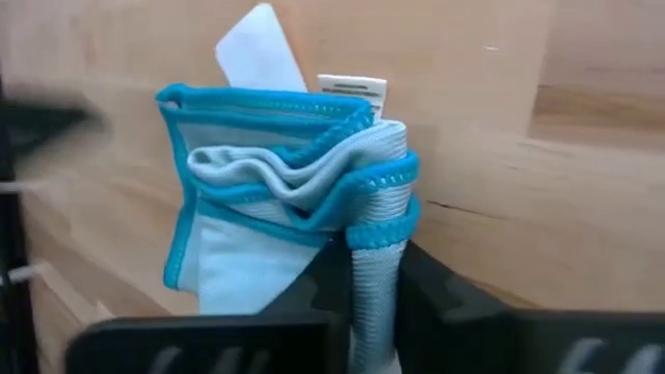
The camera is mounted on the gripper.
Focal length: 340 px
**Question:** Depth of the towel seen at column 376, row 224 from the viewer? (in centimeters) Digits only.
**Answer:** 7.7

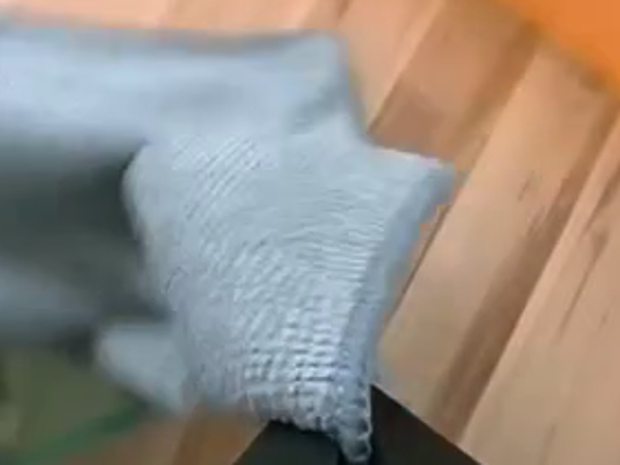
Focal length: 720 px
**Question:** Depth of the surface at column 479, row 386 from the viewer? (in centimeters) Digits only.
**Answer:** 26.6

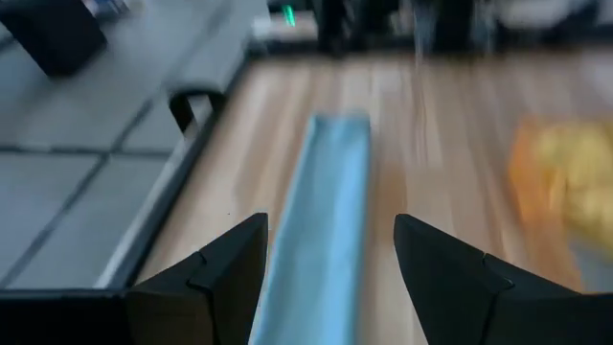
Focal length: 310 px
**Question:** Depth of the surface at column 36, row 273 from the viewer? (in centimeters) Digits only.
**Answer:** 129.9

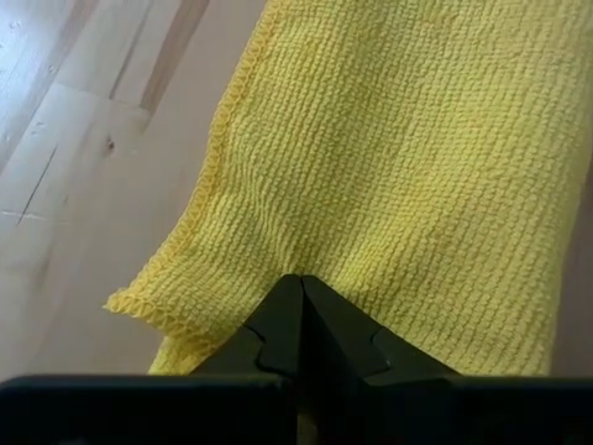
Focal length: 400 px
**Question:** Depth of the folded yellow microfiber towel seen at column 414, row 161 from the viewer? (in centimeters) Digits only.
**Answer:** 11.5

